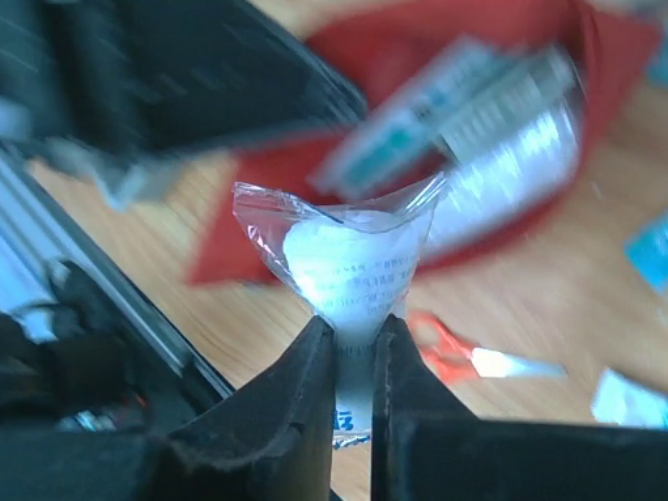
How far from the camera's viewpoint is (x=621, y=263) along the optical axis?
0.251 m

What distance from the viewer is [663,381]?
0.242 m

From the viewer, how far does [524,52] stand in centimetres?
17.4

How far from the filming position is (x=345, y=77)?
196mm

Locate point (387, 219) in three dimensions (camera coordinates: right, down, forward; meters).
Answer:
(0.012, -0.007, 0.129)

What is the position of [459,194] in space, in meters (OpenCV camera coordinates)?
(0.048, -0.021, 0.210)

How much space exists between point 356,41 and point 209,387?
12.10 inches

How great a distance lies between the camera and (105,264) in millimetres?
489

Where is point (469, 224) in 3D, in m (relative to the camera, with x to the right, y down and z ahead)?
(0.053, -0.010, 0.216)

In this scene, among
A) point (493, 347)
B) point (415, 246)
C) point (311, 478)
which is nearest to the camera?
point (311, 478)

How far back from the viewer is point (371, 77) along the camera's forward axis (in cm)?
19.7

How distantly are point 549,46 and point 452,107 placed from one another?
37 millimetres

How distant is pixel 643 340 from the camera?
0.247 meters

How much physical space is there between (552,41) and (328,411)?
122 millimetres

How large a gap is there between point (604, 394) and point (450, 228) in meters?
0.117

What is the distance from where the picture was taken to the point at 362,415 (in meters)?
0.138

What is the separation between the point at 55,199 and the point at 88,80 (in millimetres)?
414

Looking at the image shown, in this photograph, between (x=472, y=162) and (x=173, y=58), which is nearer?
(x=173, y=58)

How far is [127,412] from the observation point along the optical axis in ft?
1.485

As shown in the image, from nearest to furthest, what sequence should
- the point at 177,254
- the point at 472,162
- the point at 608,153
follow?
1. the point at 472,162
2. the point at 608,153
3. the point at 177,254

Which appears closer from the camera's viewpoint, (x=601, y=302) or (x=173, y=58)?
(x=173, y=58)

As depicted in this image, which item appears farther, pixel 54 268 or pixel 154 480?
pixel 54 268

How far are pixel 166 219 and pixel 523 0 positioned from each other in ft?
1.138
